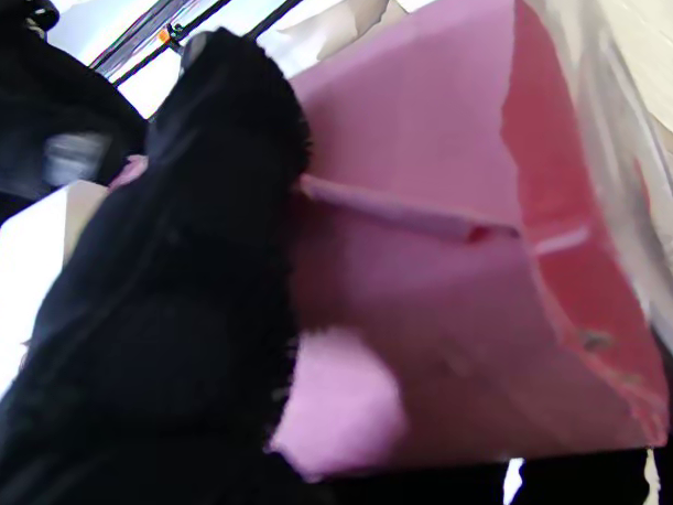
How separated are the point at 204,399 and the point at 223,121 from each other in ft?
0.118

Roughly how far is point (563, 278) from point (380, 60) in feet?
0.151

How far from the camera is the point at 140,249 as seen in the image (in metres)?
0.069

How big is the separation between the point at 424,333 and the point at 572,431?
1.09 inches

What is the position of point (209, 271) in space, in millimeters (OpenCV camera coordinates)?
(-14, 2, 68)

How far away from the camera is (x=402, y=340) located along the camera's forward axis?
0.285 feet

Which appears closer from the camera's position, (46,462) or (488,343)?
(46,462)

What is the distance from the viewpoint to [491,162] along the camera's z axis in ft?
0.253

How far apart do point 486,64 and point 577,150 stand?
0.059 feet

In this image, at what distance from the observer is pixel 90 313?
6.6 centimetres

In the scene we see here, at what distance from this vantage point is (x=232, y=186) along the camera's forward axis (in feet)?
0.245

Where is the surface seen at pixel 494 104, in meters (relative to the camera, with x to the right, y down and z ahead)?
(0.022, -0.020, 0.079)

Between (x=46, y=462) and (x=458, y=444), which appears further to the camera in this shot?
(x=458, y=444)

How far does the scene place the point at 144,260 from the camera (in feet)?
0.223

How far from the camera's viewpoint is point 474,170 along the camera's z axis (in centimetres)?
7.8

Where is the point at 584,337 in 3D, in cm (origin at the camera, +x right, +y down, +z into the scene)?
(3.3, 1.1, 7.8)

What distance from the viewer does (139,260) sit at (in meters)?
0.068

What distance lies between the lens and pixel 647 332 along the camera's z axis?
81mm

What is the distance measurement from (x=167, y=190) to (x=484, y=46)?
0.047 meters
